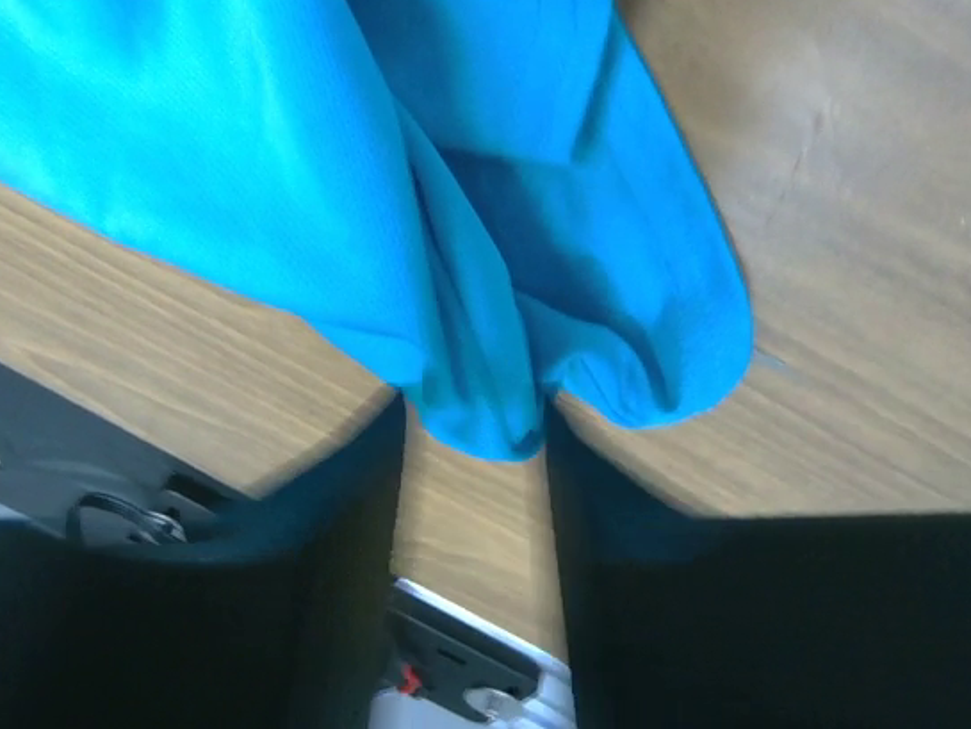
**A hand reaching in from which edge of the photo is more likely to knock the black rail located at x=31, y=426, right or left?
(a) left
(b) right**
a

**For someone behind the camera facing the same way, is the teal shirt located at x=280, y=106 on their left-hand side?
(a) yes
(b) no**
a

